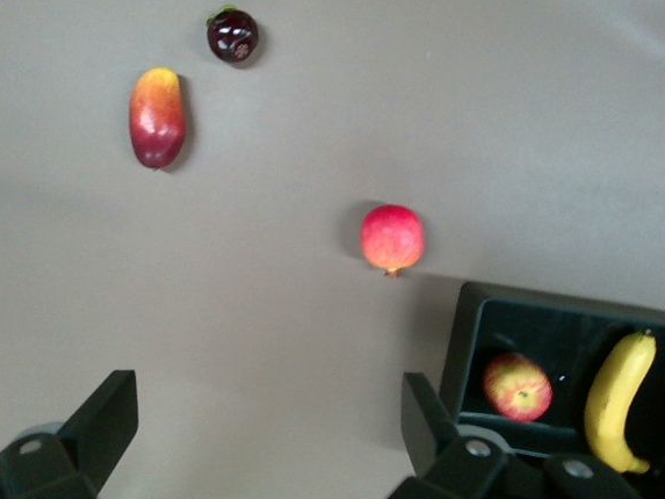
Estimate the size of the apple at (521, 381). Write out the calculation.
Real size ≈ 7.3 cm
Edge pixels: (494, 409), (538, 365)
Size in the image = √((538 - 494)² + (409 - 365)²) = 62 px
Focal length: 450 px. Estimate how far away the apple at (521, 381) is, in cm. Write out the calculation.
Distance = focal length · real size / size in the image = 450 · 7.3 / 62 = 53.0 cm
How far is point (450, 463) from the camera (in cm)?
9.9
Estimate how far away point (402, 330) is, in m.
0.59
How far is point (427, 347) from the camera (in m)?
0.59
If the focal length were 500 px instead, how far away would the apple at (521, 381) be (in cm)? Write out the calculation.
Distance = focal length · real size / size in the image = 500 · 7.3 / 62 = 58.9 cm
